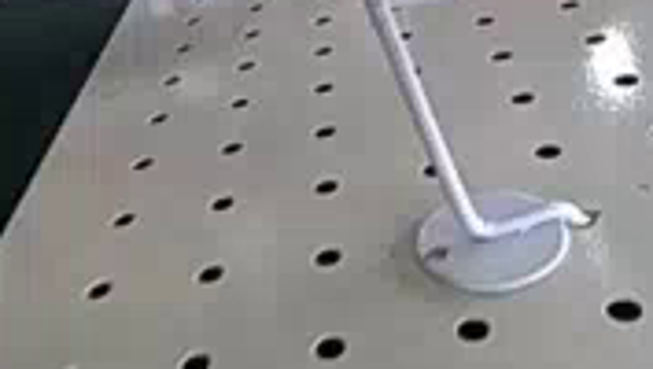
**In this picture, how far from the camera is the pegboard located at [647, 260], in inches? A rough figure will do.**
Approximately 7 inches.

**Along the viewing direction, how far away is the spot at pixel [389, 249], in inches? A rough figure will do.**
Its depth is about 8 inches.

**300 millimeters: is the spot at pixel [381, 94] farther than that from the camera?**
No.

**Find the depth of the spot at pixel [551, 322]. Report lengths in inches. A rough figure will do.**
The depth is 7 inches.

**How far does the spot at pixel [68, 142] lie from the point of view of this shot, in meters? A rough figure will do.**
0.27 meters or so.

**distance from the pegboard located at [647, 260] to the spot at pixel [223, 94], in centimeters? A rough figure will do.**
~15 centimeters

